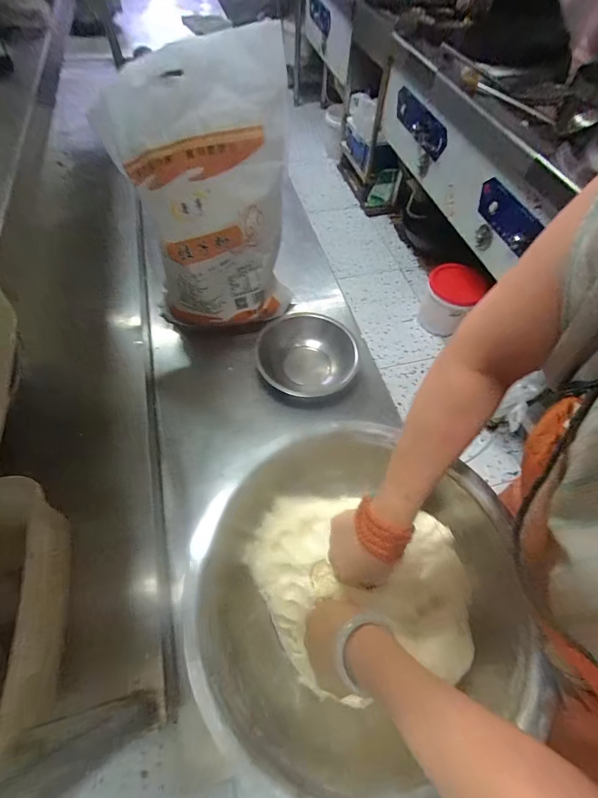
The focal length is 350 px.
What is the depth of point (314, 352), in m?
0.632
